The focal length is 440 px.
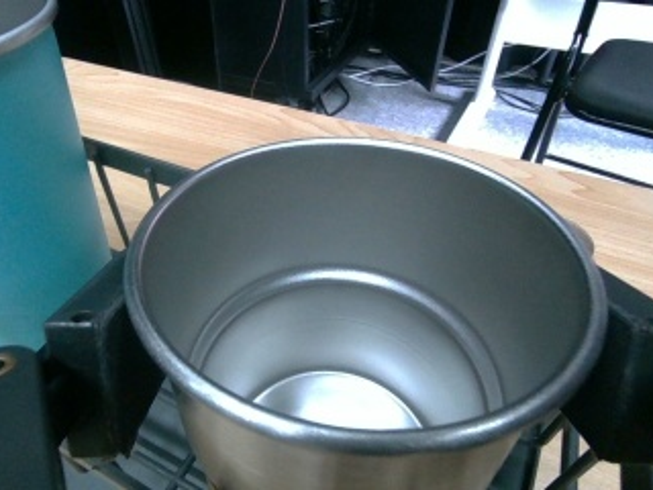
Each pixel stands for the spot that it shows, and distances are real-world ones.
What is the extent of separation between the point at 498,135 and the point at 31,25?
5.393 ft

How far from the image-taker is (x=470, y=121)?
161.7cm

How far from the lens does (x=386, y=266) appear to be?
0.127m

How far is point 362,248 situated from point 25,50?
0.094 meters

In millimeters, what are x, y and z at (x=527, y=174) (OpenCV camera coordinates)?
(149, -52, 339)

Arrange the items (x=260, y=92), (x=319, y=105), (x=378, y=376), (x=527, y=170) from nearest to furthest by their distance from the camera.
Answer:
(x=378, y=376) < (x=527, y=170) < (x=260, y=92) < (x=319, y=105)

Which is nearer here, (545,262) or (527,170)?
(545,262)

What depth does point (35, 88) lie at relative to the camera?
9.9 centimetres

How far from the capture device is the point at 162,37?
1.630 metres

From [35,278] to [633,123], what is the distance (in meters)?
0.940

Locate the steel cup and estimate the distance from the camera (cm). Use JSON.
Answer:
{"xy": [364, 307], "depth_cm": 13.1}

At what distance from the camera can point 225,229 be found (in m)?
0.102

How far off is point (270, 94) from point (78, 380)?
1629 mm

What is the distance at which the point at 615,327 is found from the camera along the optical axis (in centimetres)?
7.2

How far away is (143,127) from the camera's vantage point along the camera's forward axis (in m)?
0.375

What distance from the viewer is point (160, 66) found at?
170.3 centimetres

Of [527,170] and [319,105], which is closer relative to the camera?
[527,170]

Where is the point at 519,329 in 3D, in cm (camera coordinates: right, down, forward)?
(4.0, 1.8, 9.4)
